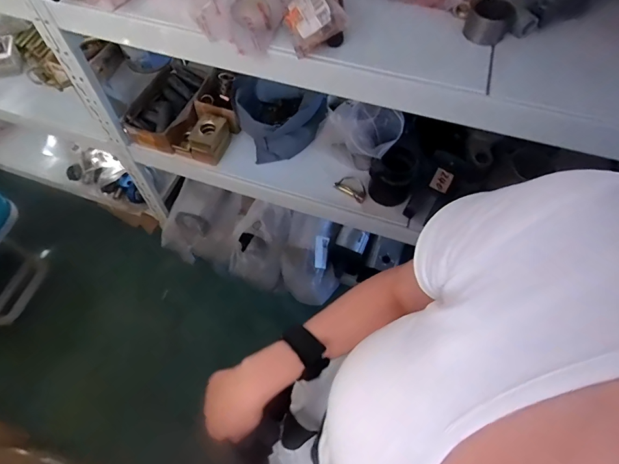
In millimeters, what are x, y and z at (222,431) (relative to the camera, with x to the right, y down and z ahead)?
(-97, 219, 406)

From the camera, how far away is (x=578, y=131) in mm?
484

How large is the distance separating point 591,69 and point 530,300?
57.2 cm

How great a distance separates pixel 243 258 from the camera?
1064 mm

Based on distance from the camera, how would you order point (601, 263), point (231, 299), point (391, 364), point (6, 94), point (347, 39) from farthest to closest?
point (231, 299)
point (6, 94)
point (347, 39)
point (391, 364)
point (601, 263)

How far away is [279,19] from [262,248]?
62.3cm

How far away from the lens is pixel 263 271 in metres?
1.093

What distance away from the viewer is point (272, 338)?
146.3 centimetres

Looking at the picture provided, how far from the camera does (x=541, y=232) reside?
0.596ft

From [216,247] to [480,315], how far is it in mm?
1059

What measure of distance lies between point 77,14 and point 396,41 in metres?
0.495

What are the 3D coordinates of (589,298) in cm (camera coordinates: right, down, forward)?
(11.4, 2.7, 16.1)

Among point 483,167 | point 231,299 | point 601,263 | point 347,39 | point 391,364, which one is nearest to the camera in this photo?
point 601,263

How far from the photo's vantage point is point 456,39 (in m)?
0.544

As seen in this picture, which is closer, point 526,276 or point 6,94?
point 526,276

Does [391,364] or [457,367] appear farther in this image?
[391,364]

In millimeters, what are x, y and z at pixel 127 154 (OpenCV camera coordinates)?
(-453, -190, 901)

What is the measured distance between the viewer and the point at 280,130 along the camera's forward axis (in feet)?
2.729

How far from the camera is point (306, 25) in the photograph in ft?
1.668

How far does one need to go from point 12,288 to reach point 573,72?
1.719 meters

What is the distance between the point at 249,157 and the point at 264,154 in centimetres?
3.9

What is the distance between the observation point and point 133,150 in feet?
2.899

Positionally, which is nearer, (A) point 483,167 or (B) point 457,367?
(B) point 457,367
